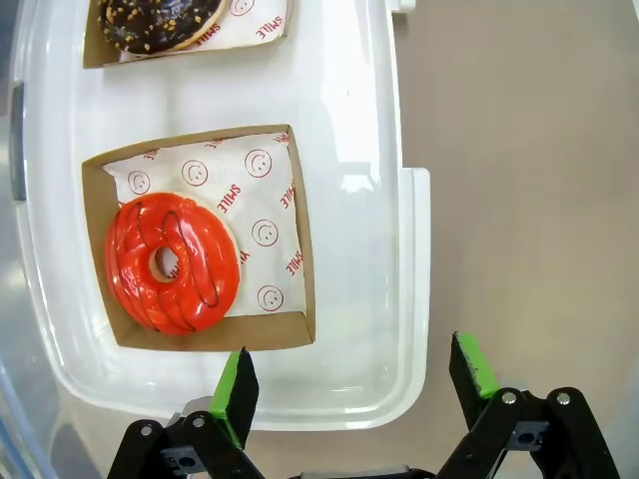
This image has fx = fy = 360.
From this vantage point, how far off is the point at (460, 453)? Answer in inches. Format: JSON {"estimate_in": 2.9}
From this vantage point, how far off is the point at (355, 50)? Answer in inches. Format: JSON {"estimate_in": 7.9}
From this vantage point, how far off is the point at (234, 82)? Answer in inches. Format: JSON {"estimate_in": 8.2}
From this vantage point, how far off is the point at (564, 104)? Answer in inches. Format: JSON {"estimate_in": 8.4}
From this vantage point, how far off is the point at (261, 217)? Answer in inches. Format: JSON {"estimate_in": 8.8}
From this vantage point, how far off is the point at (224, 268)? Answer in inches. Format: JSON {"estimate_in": 8.1}
